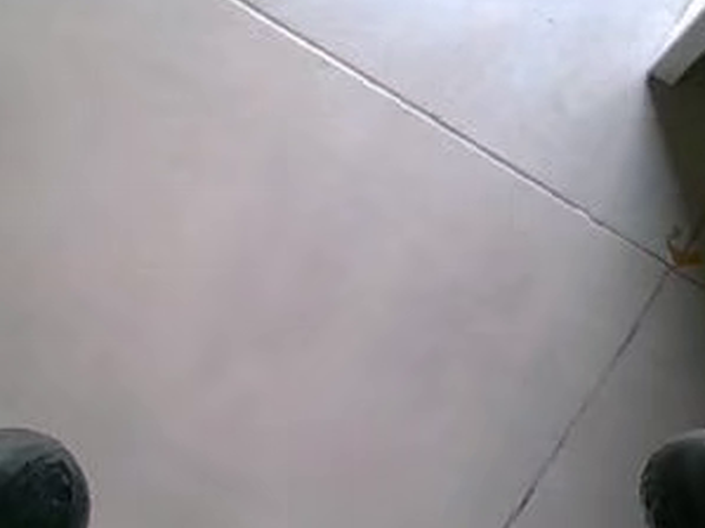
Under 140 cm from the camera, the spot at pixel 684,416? yes
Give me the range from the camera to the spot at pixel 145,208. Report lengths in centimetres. approx. 68.1 cm
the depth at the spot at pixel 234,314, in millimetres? approx. 668 mm
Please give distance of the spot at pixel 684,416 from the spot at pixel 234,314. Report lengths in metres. approx. 0.313 m
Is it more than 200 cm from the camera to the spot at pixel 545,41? no
